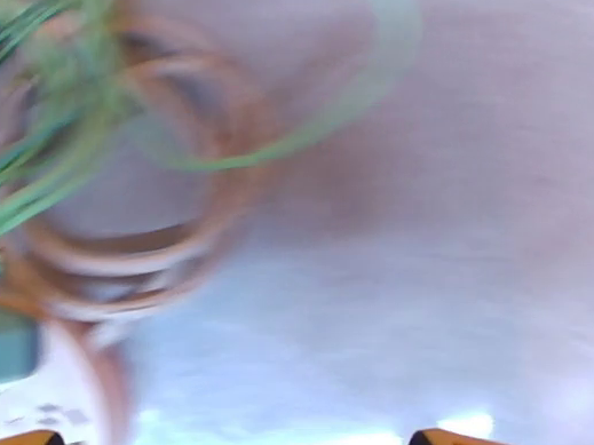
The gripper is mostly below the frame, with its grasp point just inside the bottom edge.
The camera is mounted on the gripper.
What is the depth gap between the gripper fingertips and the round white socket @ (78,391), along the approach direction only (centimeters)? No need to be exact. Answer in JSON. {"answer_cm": 7}
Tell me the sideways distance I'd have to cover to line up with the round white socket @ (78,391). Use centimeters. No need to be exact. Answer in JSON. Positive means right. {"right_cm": -7}
